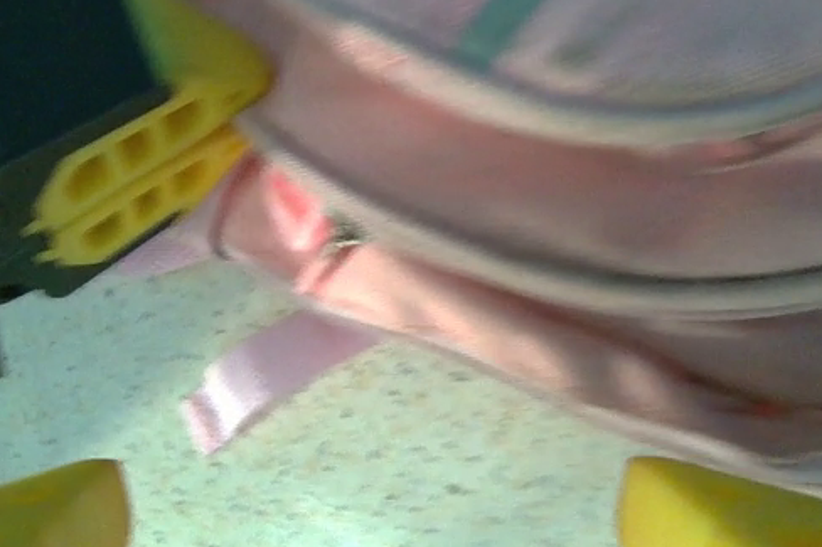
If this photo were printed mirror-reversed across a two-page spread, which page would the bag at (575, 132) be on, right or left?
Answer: Left
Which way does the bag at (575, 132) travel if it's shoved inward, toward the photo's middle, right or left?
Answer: Left
